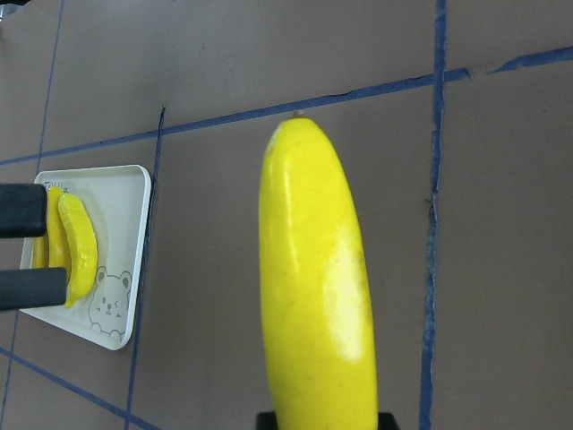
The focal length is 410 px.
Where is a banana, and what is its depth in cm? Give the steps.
Position in the image: (315, 295)
Edges: (260, 279), (365, 271)
Size in pixels = sqrt((365 - 260)^2 + (279 - 271)^2) = 105 px
Real size ≈ 3.3 cm
Distance = focal length * real size / size in pixels = 410 * 3.3 / 105 = 12.9 cm
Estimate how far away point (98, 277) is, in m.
0.65
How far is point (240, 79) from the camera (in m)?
0.52
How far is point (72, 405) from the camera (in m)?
0.65
